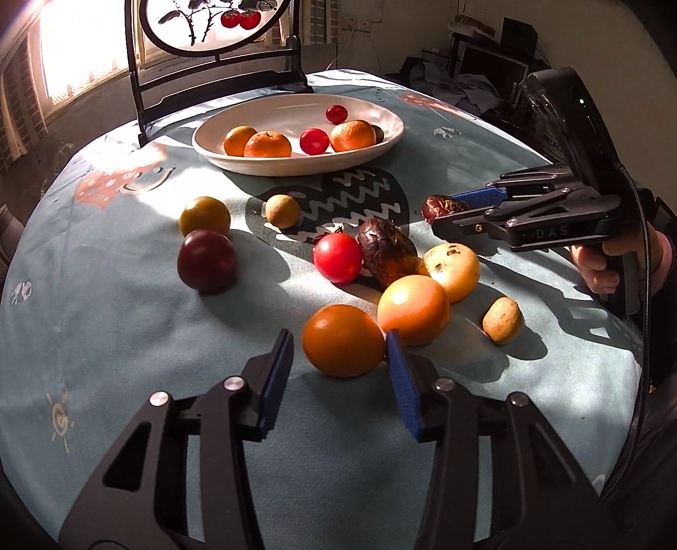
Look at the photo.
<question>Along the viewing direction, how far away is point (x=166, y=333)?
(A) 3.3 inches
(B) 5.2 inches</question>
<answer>B</answer>
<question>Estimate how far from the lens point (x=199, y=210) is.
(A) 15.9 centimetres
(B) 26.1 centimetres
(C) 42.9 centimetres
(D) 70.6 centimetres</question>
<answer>A</answer>
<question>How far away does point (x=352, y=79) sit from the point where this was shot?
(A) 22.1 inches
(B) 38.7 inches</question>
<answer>A</answer>
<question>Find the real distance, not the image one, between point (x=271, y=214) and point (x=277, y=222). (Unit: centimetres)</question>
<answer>0.7 centimetres</answer>
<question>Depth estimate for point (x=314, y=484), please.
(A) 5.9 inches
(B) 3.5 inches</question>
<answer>B</answer>
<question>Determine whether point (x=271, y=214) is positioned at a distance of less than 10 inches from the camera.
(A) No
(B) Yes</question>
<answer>B</answer>
